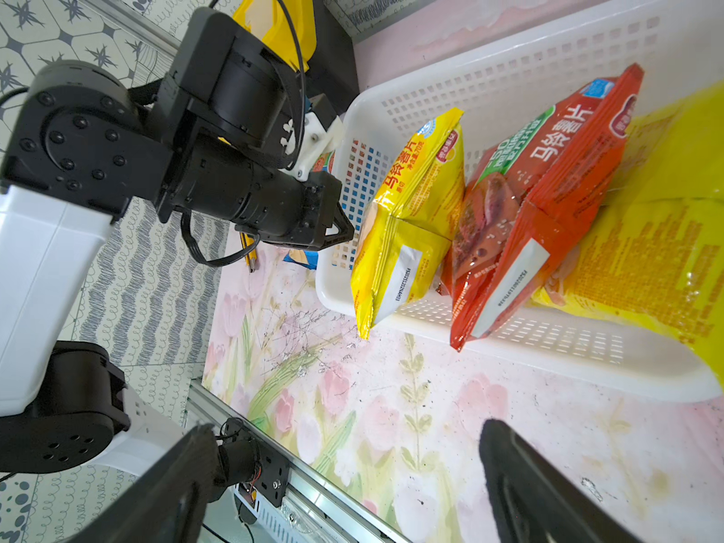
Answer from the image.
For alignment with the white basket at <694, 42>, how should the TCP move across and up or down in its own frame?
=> Right by 9.7 inches, up by 4.9 inches
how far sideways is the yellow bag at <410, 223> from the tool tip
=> Right by 1.8 inches
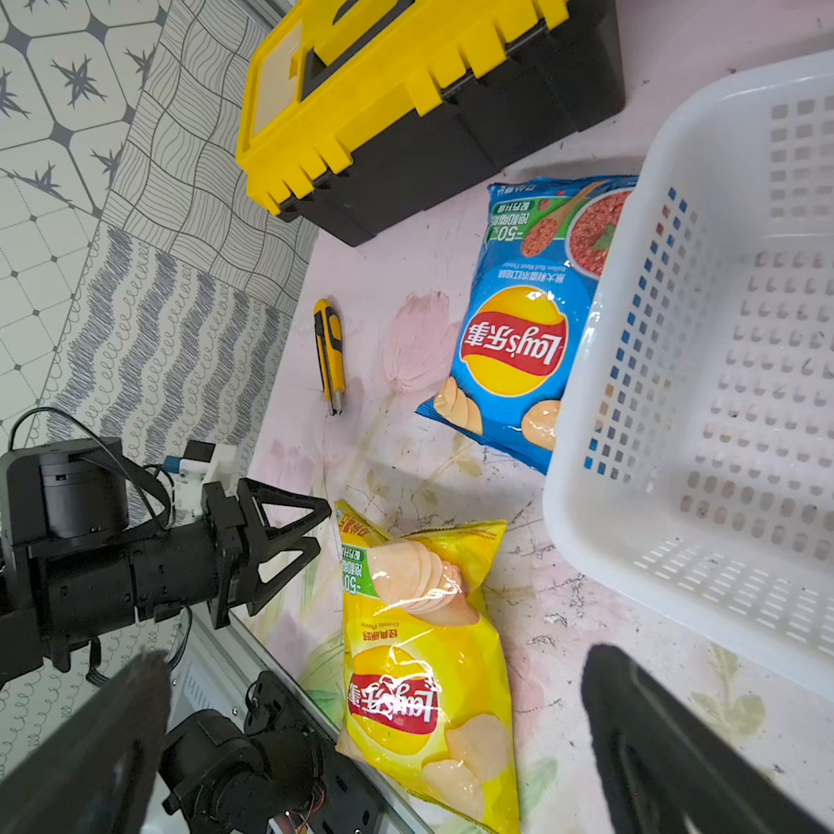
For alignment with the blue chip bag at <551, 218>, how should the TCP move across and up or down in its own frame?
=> Right by 5.1 inches, up by 2.0 inches
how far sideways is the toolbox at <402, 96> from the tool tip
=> Right by 0.9 inches
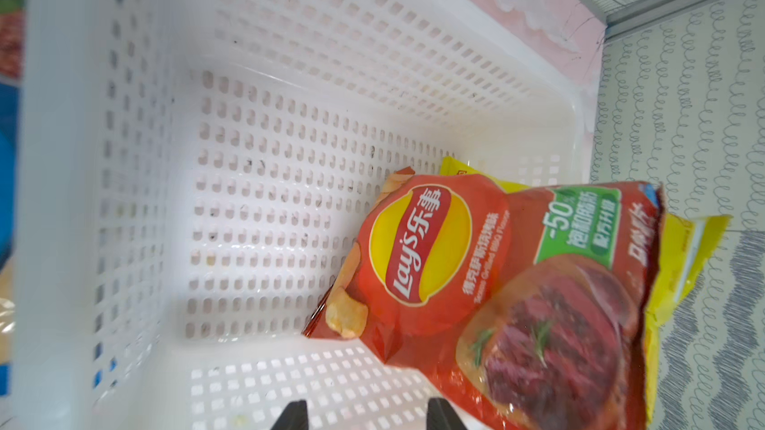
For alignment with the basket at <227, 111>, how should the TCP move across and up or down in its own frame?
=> Left by 3.8 inches, up by 2.8 inches
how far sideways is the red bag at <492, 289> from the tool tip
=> Right by 2.6 inches
